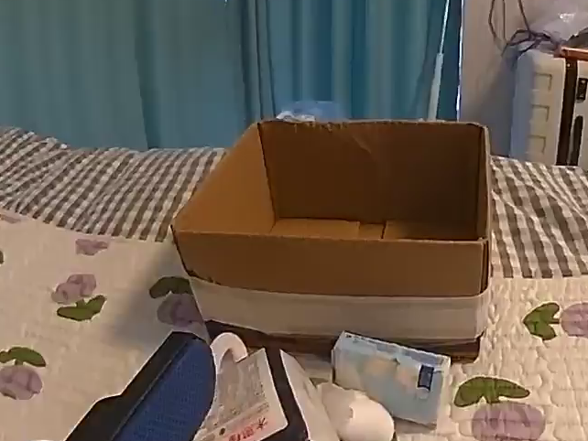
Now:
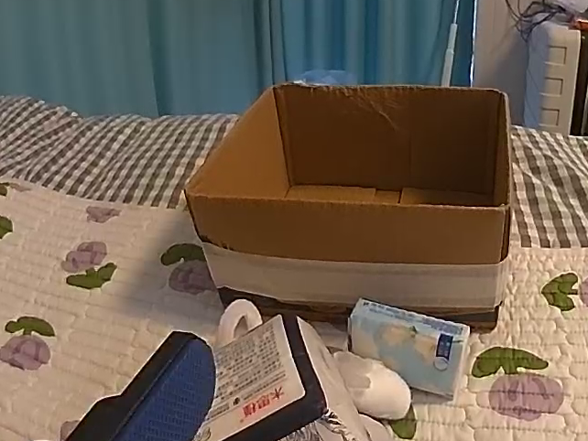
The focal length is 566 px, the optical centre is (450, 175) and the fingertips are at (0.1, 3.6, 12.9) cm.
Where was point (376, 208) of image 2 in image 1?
[358, 243]
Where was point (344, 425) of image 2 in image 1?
out of view
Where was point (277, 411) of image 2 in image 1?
out of view
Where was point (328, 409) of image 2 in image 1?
[309, 439]
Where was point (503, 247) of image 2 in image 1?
[483, 279]
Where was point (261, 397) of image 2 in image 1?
[245, 428]
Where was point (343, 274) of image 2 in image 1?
[327, 307]
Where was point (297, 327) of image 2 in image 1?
[280, 360]
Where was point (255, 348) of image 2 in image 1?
[240, 380]
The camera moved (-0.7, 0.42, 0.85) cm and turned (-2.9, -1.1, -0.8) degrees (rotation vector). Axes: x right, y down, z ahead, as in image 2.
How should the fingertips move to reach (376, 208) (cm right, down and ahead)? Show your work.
Same point in image 1: (358, 243)
Lens distortion: small
Without the rotation = (358, 243) rotated by (2.9, 1.1, 0.8) degrees = (369, 213)
Parallax in x = 369 − 376 = -7 px, too small to triangulate
Depth ≈ 34.6 cm
Right of the camera = (x − centre x) × depth ÷ focal length = (376 − 450) × 34.6 ÷ 566 = -4.5 cm
Down from the camera = (y − centre y) × depth ÷ focal length = (208 − 175) × 34.6 ÷ 566 = 2.0 cm
Offset = (right, down, depth) − fingertips = (-4.5, 2.0, 34.6) − (0.1, 3.6, 12.9) = (-4.6, -1.6, 21.7) cm
Is that point where the fingertips would close? no
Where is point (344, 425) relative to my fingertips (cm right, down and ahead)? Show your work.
Same point in image 1: out of view, so can't triangulate
Depth ≈ 22.1 cm
Right of the camera ≈ -4.5 cm
Down from the camera ≈ 10.7 cm
Offset = (right, down, depth) − fingertips = (-4.5, 10.7, 22.1) − (0.1, 3.6, 12.9) = (-4.6, 7.1, 9.2) cm
Is that point where the fingertips would close? no
